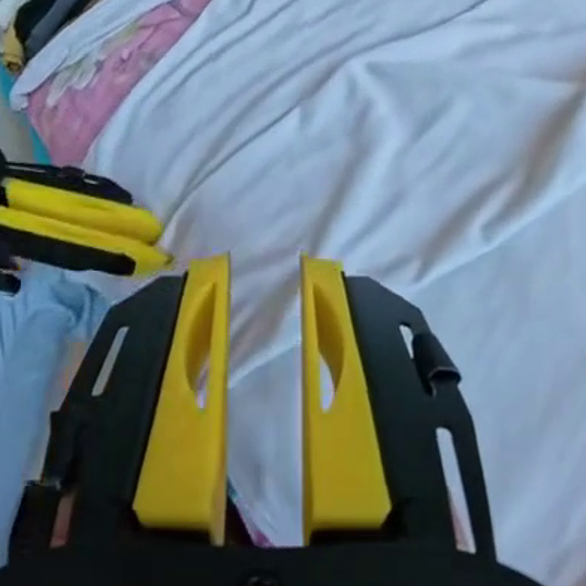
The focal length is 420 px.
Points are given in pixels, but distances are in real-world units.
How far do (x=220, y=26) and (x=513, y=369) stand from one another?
15.60 inches

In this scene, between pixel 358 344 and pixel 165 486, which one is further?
pixel 358 344

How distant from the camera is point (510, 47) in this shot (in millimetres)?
233

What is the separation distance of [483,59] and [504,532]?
273mm

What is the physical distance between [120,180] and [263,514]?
0.30 m

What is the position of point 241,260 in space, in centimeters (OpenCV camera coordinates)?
(-3.2, -2.0, 26.1)

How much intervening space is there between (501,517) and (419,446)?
0.459 ft

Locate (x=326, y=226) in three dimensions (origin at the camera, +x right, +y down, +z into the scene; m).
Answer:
(0.020, -0.038, 0.242)

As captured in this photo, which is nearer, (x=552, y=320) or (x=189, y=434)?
(x=189, y=434)

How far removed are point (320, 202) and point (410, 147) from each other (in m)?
0.06

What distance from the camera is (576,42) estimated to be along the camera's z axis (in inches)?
8.64

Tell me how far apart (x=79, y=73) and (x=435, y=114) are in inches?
18.52

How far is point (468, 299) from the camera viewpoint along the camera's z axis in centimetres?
20.1

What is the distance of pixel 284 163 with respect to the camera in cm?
26.8

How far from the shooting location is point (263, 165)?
27.6cm

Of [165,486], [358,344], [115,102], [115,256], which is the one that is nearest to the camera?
[165,486]

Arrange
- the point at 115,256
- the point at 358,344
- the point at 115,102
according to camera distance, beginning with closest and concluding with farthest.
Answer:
the point at 358,344
the point at 115,256
the point at 115,102

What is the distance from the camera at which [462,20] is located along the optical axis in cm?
25.2

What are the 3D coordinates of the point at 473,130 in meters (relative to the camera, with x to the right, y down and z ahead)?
(0.108, -0.093, 0.224)

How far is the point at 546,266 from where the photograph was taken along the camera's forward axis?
0.621 ft

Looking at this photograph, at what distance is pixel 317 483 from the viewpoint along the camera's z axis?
65mm

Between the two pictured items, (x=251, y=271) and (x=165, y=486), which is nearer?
(x=165, y=486)

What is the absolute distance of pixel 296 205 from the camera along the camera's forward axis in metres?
0.26
